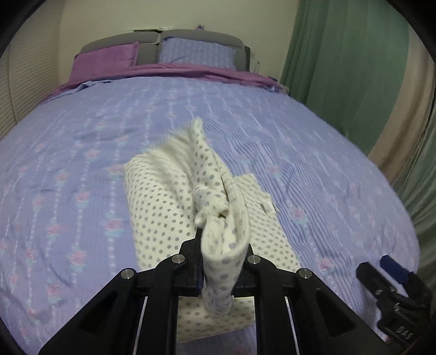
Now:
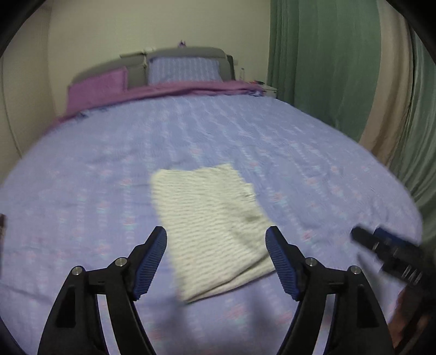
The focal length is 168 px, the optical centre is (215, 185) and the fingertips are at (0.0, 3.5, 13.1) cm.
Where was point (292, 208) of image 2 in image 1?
[312, 230]
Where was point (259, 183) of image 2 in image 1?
[279, 194]
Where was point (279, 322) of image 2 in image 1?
out of view
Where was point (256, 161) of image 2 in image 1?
[276, 166]
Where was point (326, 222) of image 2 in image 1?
[343, 249]
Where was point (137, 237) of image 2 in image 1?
[119, 250]
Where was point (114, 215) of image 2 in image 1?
[97, 213]
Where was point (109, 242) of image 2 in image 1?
[86, 250]
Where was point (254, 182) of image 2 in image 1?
[273, 192]
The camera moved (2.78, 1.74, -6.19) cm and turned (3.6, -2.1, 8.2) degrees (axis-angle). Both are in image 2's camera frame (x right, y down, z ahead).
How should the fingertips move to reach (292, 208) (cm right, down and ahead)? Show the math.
Match in image 1: (312, 230)
Lens distortion: too large to triangulate
Depth by eye ≈ 26.2 cm
Right of the camera ≈ 13.0 cm
Down from the camera ≈ 4.0 cm
From the fingertips = (right, down, depth) − fingertips = (13.0, 4.0, 26.2) − (0.0, 3.5, 13.1) = (13.0, 0.5, 13.1) cm
Between the fingers? no
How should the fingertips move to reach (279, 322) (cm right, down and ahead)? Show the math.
Match in image 1: out of view, so can't triangulate
Depth by eye ≈ 14.0 cm
Right of the camera ≈ 7.6 cm
Down from the camera ≈ 16.5 cm
From the fingertips = (right, down, depth) − fingertips = (7.6, 16.5, 14.0) − (0.0, 3.5, 13.1) = (7.6, 13.0, 0.9) cm
Between the fingers? no
